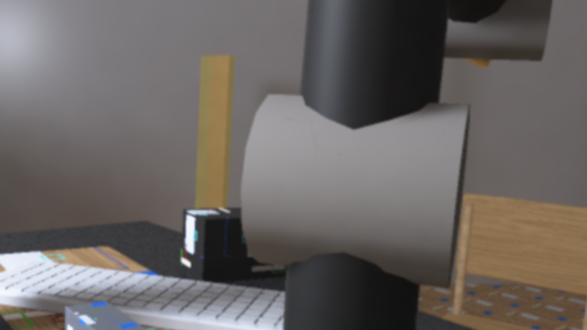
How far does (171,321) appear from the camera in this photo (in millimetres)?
650

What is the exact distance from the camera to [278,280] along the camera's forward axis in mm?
863

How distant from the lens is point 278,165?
39.5 cm

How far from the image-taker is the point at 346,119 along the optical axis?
397 millimetres

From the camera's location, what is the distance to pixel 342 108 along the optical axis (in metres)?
0.398

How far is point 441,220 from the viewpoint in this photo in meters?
0.372

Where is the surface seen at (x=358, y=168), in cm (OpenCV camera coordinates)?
(3.5, 0.2, 38.4)

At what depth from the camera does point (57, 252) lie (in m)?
0.924

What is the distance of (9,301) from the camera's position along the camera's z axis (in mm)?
683

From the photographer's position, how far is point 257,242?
414 mm

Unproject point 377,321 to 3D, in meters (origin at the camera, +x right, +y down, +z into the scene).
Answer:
(0.049, 0.091, 0.404)
